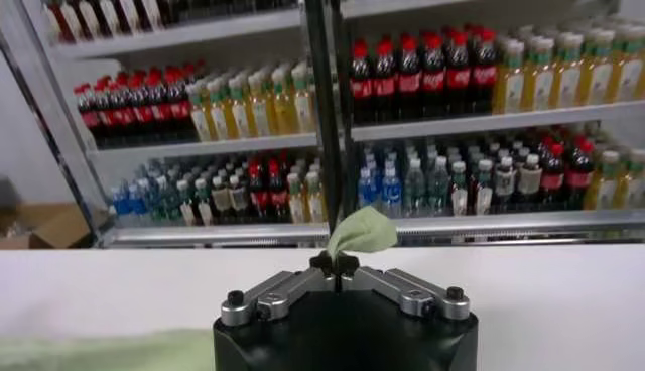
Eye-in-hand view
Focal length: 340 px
Q1. Quick one: the spot at (531, 356) nearer the lens than the spot at (481, 106)?
A1. Yes.

Q2. What's nearer the camera in this picture, the spot at (364, 130) or the spot at (589, 349)?
A2. The spot at (589, 349).

Q3. how far the spot at (475, 229) from the spot at (364, 130)
Give it in metres.
A3. Around 0.455m.

Q4. Quick one: depth of the spot at (475, 229) (metres)?
A4. Around 1.022m.

Q5. Does the gap between the lens and the spot at (257, 123) exceed 0.6m?
A5. Yes.

Q6. What's the range from the camera to the spot at (170, 31) (metres)?
A6. Around 1.005m.

